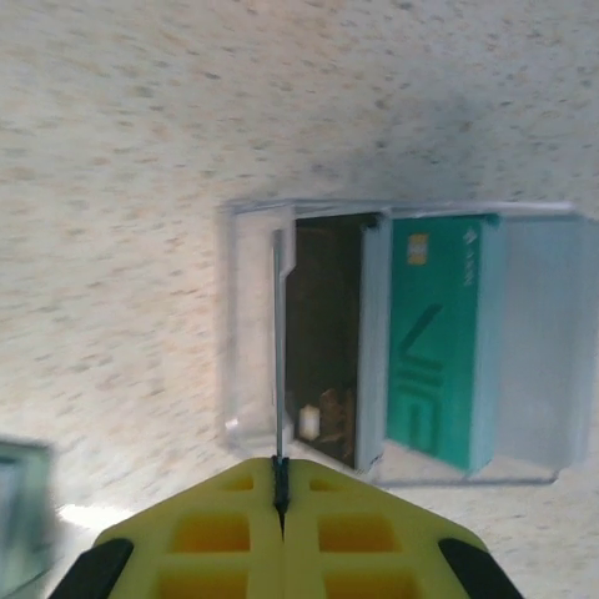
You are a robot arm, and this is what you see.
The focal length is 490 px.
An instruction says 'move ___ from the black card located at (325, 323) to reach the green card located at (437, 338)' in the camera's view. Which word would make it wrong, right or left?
Left
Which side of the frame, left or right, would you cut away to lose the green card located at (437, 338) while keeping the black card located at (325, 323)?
Right
